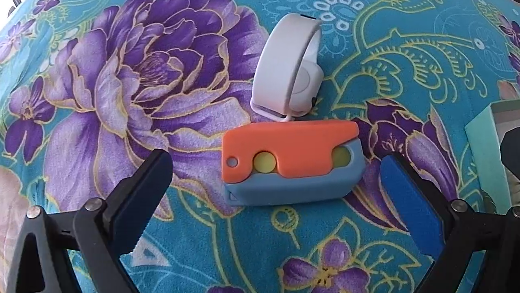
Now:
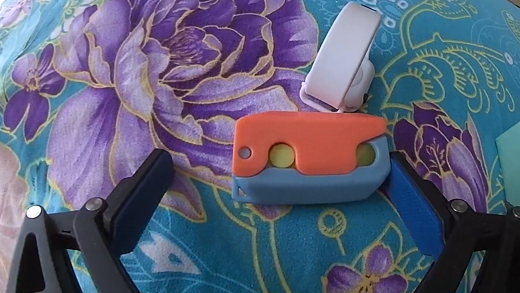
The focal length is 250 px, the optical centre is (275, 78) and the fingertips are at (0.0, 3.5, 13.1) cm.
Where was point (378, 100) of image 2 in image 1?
[328, 102]
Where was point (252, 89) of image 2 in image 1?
[209, 103]
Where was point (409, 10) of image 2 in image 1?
[365, 10]
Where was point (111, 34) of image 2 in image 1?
[91, 64]
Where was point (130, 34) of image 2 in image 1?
[107, 63]
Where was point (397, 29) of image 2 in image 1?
[350, 30]
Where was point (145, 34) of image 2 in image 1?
[119, 61]
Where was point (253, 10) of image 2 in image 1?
[211, 30]
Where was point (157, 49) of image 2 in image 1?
[129, 74]
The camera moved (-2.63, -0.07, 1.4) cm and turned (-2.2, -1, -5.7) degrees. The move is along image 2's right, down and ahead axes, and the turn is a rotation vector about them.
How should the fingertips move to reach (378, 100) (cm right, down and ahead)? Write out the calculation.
In image 1: (328, 102)
Lens distortion: too large to triangulate
Depth by eye ≈ 13.9 cm
Right of the camera ≈ 6.1 cm
Down from the camera ≈ 1.3 cm
From the fingertips = (right, down, depth) - fingertips = (6.1, 1.3, 13.9) - (0.0, 3.5, 13.1) = (6.1, -2.2, 0.8) cm
Would the fingertips close on that exact spot? no
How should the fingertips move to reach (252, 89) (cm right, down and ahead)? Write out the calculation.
In image 1: (209, 103)
Lens distortion: small
Corrected for the turn = (209, 103) rotated by (2.2, 1, 5.7) degrees = (212, 87)
Shift in x = 212 - 252 = -40 px
Pixels from centre = 212 - 275 = -63 px
Depth = (focal length × move right - pixels from centre × move ahead) / shift = (250 × (-2.63) - (-63) × 1.4) / (-40) = (-657.5 - (-88.2)) / (-40) = -569.3 / (-40) = 14.2 cm
Right of the camera = (x - centre x) × depth / focal length = (252 - 275) × 14.2 / 250 = -1.3 cm
Down from the camera = (y - centre y) × depth / focal length = (89 - 78) × 14.2 / 250 = 0.6 cm
From the fingertips = (right, down, depth) - fingertips = (-1.3, 0.6, 14.2) - (0.0, 3.5, 13.1) = (-1.3, -2.9, 1.1) cm
Would the fingertips close on that exact spot? no
